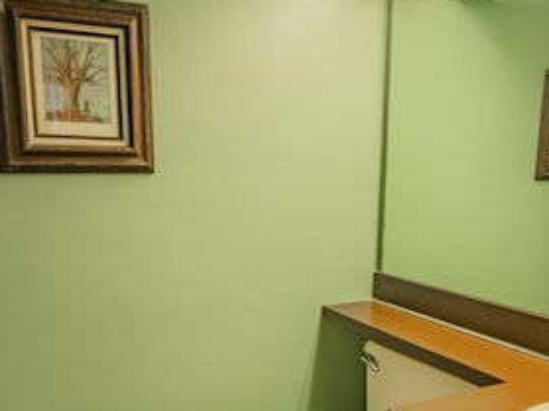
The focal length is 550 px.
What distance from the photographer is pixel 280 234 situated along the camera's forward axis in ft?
6.16

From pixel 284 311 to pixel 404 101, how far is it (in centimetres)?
86

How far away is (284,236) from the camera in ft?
6.19

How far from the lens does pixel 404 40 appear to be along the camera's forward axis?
2.00 m

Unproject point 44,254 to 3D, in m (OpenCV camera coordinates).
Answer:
(-0.64, 0.15, 1.58)

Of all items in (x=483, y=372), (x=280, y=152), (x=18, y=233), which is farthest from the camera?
(x=280, y=152)

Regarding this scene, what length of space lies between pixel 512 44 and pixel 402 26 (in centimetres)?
41

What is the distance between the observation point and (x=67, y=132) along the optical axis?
5.21ft

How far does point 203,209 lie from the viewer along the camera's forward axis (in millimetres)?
1760

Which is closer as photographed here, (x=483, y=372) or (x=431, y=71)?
(x=483, y=372)

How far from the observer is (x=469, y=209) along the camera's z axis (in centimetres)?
184

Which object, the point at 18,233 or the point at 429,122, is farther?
the point at 429,122

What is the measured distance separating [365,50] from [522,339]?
3.64 feet

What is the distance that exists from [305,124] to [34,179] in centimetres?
85

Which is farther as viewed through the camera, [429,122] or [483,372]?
[429,122]

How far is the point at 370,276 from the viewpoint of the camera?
2060 mm

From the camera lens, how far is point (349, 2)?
1.96 metres

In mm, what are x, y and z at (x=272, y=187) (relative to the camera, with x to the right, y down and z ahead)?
(-1, -49, 1855)

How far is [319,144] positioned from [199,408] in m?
0.99

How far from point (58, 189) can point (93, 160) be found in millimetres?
127

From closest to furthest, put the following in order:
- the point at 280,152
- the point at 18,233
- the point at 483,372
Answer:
the point at 483,372, the point at 18,233, the point at 280,152

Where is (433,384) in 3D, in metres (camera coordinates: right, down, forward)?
(0.46, 0.52, 1.50)

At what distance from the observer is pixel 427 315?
1.83 meters
